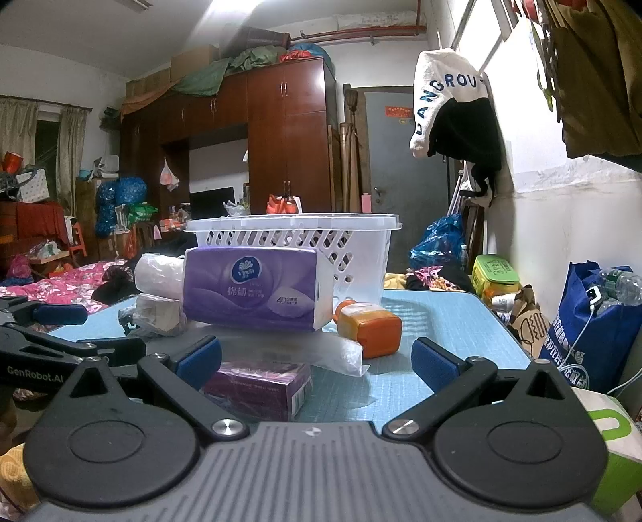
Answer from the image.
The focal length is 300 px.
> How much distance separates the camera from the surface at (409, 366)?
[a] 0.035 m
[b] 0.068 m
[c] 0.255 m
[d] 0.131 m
c
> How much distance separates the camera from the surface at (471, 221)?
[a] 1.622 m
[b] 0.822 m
a
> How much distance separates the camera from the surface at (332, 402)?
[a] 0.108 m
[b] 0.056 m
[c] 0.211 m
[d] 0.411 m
c
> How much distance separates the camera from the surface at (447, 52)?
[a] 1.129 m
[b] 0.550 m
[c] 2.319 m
a
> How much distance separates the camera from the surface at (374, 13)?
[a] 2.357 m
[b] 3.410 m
a
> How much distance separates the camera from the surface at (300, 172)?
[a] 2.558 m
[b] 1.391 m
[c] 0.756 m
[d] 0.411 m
a
